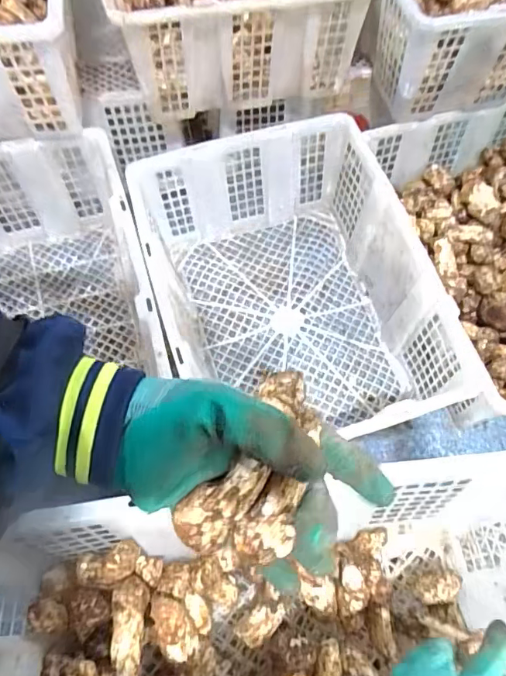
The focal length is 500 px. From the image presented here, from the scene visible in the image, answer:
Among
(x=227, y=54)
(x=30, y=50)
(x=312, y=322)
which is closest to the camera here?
(x=30, y=50)

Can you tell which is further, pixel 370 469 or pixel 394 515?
pixel 394 515

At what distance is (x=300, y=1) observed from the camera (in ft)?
2.131

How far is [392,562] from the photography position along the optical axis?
0.499 metres

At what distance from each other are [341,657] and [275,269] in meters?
0.580

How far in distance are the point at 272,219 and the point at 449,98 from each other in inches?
12.35

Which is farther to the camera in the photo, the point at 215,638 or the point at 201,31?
the point at 201,31

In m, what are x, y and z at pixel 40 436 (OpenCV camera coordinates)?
(-0.099, 0.047, 0.237)

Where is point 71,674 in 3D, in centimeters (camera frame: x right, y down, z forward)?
(-15.5, 28.8, 40.6)

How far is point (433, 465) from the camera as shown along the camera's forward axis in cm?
39.5

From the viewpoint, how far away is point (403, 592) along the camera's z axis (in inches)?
18.82

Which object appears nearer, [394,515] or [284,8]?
[394,515]

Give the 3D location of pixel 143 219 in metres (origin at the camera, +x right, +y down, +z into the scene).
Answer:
(-0.150, -0.159, 0.730)

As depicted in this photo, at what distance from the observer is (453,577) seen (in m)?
0.447

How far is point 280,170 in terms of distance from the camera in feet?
2.677

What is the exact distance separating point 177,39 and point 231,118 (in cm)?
15.3

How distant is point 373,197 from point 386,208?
0.047 meters

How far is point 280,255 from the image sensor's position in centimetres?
85.5

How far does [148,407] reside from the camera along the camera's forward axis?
10.05 inches

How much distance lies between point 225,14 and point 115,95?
225mm

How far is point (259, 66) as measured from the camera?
2.385ft

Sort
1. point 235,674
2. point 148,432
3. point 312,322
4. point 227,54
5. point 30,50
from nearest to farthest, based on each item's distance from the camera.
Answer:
point 148,432 → point 235,674 → point 30,50 → point 227,54 → point 312,322

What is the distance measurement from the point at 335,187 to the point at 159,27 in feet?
1.146
